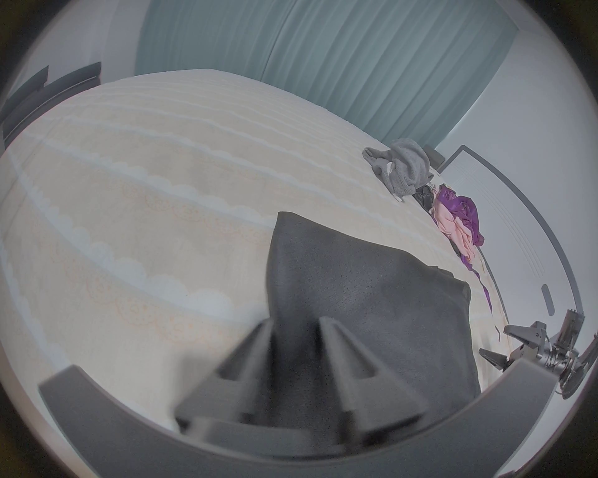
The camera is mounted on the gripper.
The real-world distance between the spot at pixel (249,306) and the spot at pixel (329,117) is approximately 89.6 centimeters.
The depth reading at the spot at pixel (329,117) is 68.2 centimeters.
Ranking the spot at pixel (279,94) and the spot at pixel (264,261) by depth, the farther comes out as the spot at pixel (279,94).
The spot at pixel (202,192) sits 12.5 centimeters from the camera.
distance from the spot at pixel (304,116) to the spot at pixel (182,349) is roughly 60.2 centimeters
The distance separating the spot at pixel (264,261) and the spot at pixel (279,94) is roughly 87.2 centimeters.
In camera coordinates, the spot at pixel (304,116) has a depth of 44.8 centimeters.
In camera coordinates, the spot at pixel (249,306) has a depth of 9.3 centimeters.
